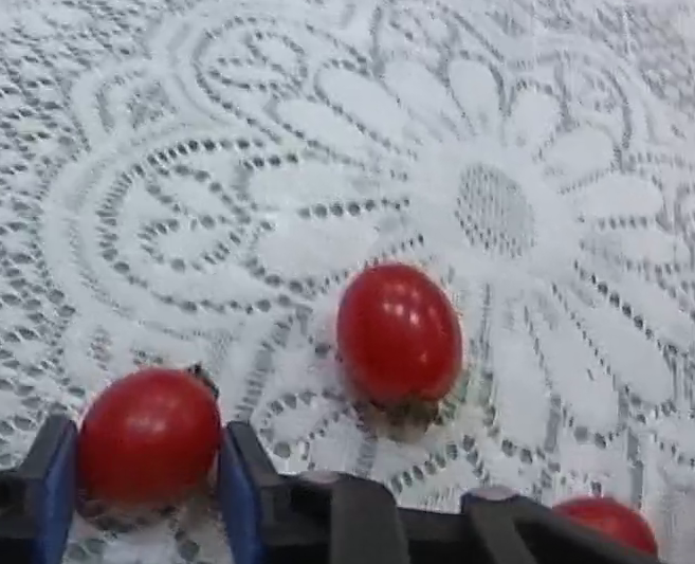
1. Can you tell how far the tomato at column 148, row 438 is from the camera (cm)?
13.6 cm from the camera.
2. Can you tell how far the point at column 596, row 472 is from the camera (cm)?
19.7 cm from the camera.
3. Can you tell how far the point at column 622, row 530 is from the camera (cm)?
15.8 cm from the camera.
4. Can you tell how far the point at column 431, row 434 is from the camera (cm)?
19.1 cm from the camera.
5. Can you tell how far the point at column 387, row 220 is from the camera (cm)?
22.8 cm from the camera.
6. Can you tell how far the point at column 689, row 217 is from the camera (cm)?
27.1 cm from the camera.
